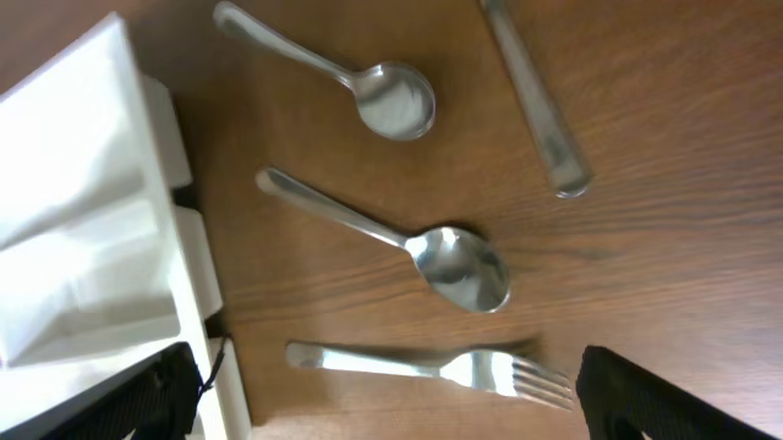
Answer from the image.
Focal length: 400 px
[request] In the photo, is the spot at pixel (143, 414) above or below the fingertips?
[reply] Below.
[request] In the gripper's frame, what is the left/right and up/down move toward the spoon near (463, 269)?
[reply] Right: 44 mm, down: 55 mm.
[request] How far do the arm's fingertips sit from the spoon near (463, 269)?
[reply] 150 mm.
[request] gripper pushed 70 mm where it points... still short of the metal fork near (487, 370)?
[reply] Yes.
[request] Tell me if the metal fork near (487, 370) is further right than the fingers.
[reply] Yes.
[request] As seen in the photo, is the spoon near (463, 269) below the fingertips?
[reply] No.
